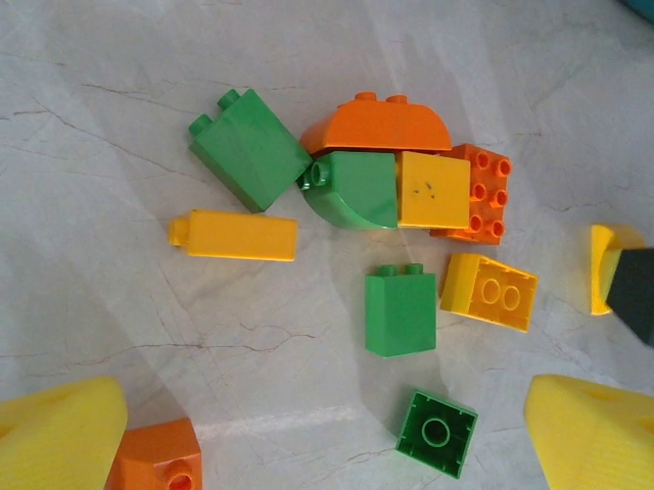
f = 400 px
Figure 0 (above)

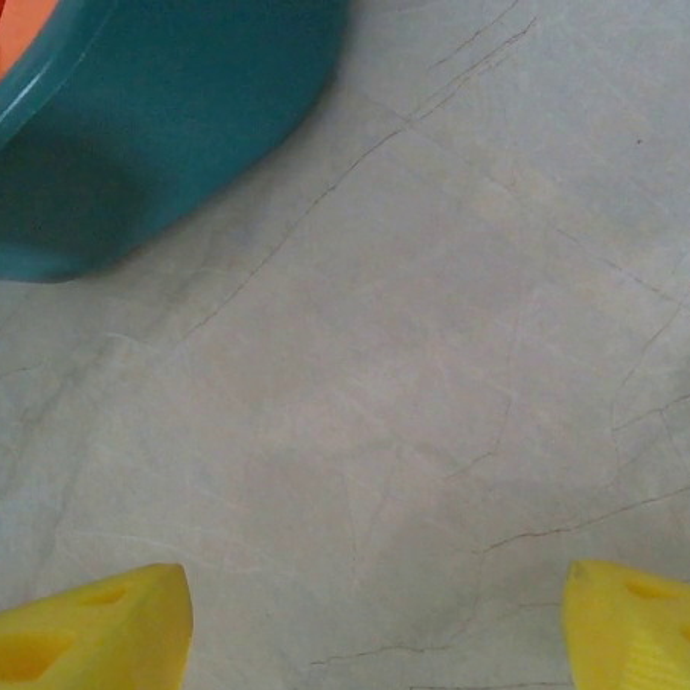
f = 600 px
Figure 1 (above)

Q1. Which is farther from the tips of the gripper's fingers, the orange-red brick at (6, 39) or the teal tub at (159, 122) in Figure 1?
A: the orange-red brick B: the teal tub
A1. A: the orange-red brick

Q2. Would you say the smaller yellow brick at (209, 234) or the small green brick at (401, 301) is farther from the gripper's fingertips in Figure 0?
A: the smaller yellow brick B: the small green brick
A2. B: the small green brick

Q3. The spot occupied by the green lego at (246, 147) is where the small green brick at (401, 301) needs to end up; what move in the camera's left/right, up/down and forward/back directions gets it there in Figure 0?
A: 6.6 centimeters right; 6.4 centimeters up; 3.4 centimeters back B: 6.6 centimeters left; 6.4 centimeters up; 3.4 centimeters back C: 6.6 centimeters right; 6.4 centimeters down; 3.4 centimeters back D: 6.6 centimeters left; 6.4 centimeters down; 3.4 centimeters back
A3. B: 6.6 centimeters left; 6.4 centimeters up; 3.4 centimeters back

